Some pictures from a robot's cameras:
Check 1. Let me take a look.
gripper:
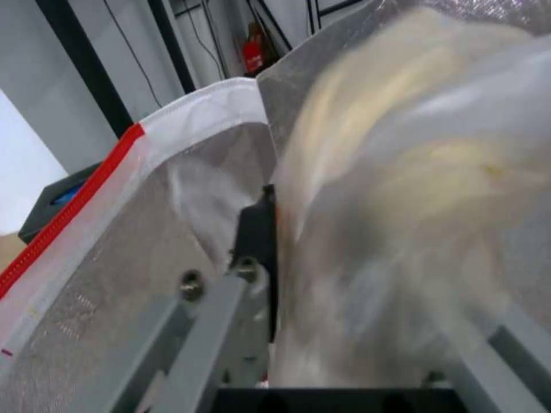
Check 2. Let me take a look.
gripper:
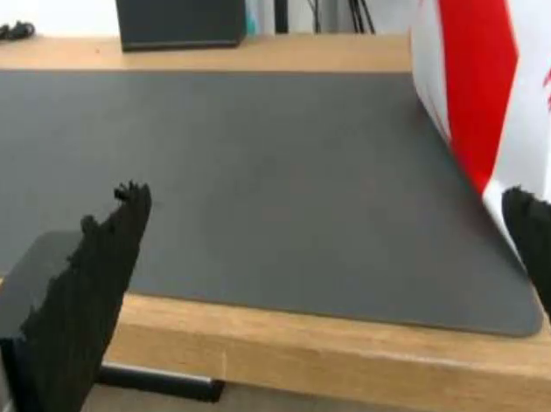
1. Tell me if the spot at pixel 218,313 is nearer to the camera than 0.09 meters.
nope
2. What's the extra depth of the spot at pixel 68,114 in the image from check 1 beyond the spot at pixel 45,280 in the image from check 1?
about 0.566 meters
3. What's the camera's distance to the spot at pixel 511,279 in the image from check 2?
about 0.212 meters
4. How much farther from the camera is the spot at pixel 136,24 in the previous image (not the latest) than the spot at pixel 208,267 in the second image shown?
0.819 meters
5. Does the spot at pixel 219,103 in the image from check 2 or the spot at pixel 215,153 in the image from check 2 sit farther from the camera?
the spot at pixel 219,103 in the image from check 2
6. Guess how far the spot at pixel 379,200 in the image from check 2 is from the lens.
about 0.283 meters
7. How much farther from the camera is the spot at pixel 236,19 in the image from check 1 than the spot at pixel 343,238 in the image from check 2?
2.013 meters
